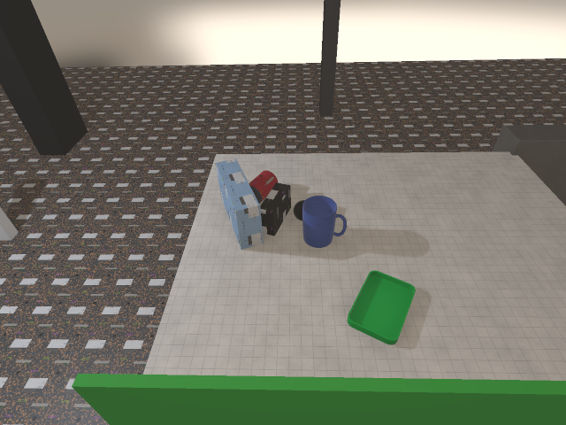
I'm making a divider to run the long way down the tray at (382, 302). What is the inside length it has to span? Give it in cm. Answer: 17.1 centimetres.
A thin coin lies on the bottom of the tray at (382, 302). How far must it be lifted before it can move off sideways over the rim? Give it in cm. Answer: 1.6 centimetres.
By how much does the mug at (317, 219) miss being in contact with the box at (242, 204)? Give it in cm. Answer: 11.9 centimetres.
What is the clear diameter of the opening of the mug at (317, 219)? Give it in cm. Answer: 9.4 centimetres.
